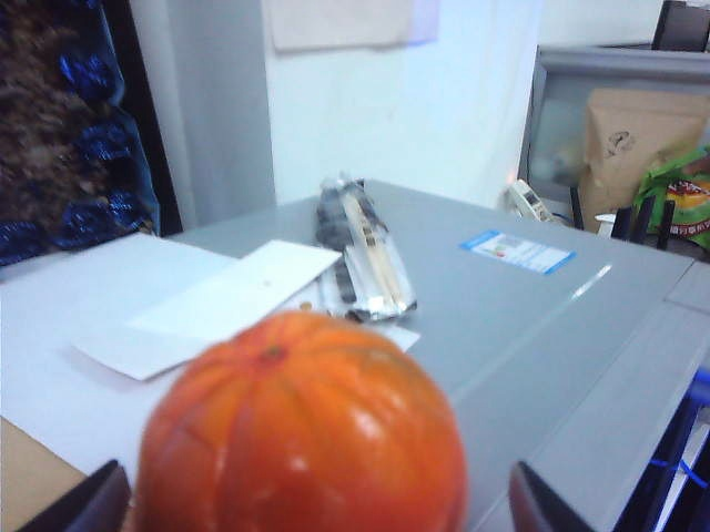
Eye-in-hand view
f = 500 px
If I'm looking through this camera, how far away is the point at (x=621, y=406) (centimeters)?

approx. 20.2 centimeters

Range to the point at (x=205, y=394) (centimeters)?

approx. 9.8 centimeters

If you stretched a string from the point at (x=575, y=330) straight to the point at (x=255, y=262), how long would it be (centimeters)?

approx. 18.1 centimeters

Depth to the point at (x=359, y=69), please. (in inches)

approx. 23.9 inches

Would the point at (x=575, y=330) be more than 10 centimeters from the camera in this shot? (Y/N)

Y

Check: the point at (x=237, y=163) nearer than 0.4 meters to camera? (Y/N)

N

